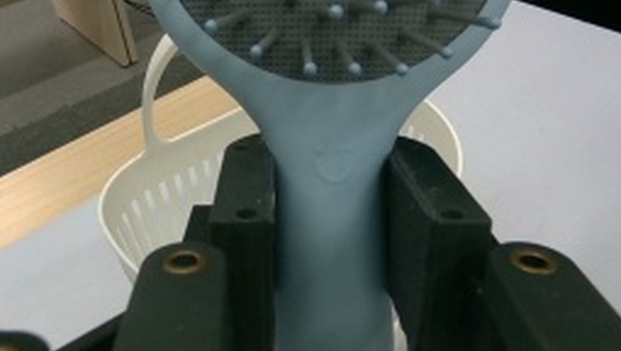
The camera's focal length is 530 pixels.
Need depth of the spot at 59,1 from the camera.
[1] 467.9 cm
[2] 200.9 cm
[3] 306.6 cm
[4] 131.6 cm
[2] 200.9 cm
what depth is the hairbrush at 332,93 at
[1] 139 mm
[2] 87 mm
[2] 87 mm
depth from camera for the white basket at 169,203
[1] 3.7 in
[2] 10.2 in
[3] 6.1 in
[2] 10.2 in
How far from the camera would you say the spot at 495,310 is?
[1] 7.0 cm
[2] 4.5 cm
[1] 7.0 cm
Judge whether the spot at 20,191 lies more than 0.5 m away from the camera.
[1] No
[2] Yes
[1] No
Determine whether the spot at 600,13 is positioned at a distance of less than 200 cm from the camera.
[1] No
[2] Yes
[2] Yes
